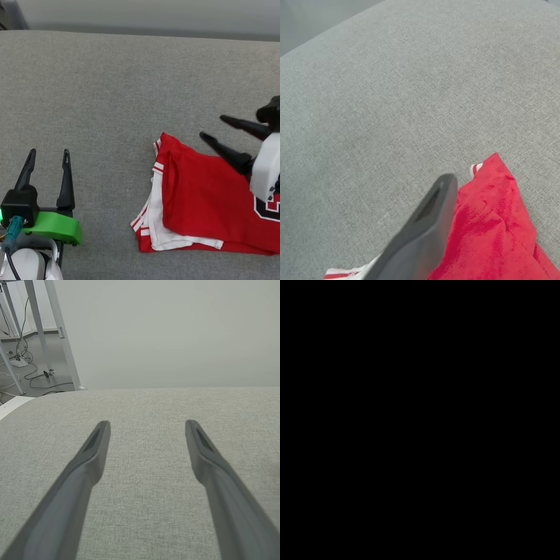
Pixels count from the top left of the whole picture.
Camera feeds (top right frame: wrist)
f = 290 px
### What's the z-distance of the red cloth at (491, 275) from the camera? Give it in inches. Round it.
Maybe 7 inches.

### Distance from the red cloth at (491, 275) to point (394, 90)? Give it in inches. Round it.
roughly 10 inches

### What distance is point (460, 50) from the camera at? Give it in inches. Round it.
The depth is 14 inches.

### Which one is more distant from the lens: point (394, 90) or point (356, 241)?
My answer is point (394, 90).

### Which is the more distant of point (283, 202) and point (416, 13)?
It would be point (416, 13).

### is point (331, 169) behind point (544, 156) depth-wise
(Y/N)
Y

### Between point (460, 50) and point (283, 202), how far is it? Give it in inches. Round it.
I'd say 10 inches.

